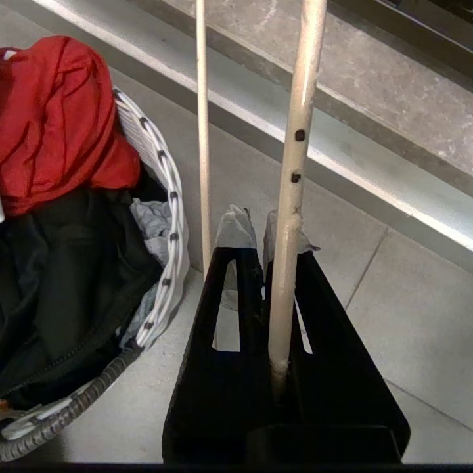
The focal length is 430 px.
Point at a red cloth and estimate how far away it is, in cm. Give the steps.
Position in the image: (61, 150)
Endpoints: (32, 46), (73, 188)
Size in the image = sqrt((73 - 32)**2 + (188 - 46)**2) = 148 px
Actual size ~ 12.0 cm
Depth = focal length * actual size / size in the image = 430 * 12.0 / 148 = 34.9 cm
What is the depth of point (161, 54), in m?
0.649
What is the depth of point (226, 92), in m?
0.644
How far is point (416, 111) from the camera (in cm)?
46.2
